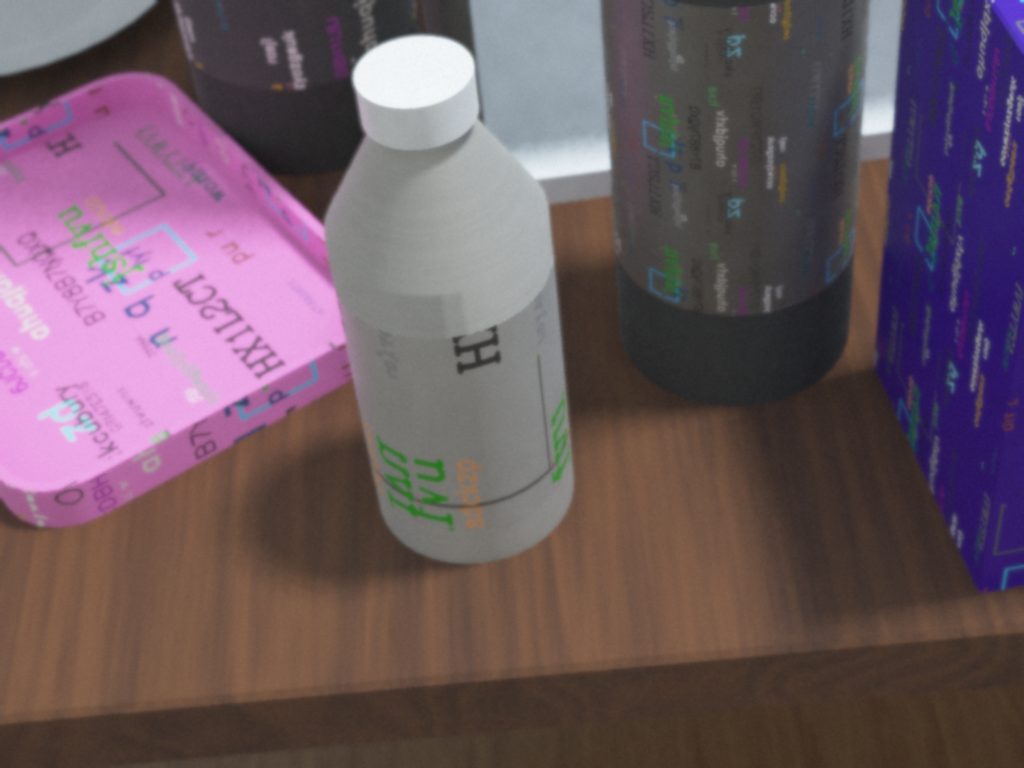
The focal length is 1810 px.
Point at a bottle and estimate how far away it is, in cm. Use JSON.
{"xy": [450, 313], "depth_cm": 47.0}
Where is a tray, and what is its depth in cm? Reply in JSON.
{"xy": [146, 298], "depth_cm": 63.5}
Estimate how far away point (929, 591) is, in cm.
52.1
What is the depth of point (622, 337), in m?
0.60
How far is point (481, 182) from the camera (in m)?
0.46
